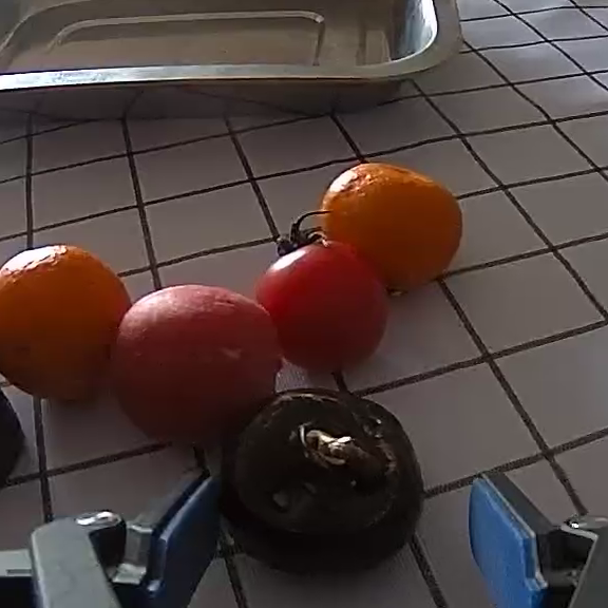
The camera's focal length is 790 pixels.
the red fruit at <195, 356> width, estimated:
3.9 centimetres
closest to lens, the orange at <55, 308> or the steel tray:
the orange
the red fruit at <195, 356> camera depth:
17.4 centimetres
